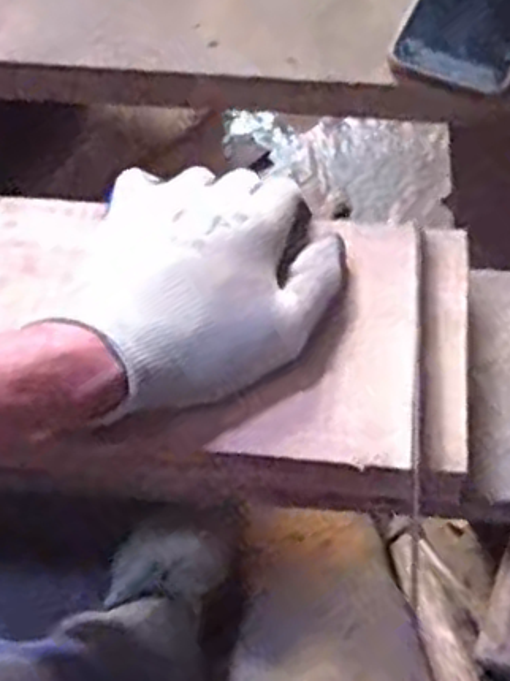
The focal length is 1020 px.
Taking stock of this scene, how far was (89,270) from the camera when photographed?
0.481 m

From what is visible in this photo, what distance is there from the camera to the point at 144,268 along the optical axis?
46.2 cm

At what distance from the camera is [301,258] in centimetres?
46.9

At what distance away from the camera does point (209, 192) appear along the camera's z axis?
491 mm

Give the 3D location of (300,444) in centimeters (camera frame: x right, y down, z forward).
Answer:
(2.0, 4.5, 44.5)

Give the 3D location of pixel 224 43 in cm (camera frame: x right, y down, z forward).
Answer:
(-1.9, -18.2, 62.0)

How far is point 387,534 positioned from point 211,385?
515 millimetres

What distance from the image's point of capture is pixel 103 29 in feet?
2.095

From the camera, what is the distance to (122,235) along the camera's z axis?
0.484m

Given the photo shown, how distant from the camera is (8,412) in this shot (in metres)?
0.385

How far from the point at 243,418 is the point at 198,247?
0.256 ft

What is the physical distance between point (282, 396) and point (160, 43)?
27.5cm

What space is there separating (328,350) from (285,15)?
26.4cm

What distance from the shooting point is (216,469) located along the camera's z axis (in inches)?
17.83

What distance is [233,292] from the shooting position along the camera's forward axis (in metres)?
0.440

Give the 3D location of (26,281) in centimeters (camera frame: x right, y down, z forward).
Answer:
(-10.9, -2.9, 49.5)
